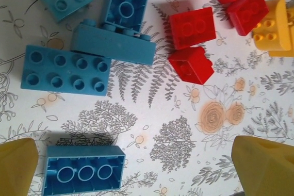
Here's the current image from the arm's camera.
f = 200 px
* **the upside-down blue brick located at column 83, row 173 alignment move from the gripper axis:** 1.6 in left and 3.0 in down
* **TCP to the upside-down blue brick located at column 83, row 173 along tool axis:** 1.7 in
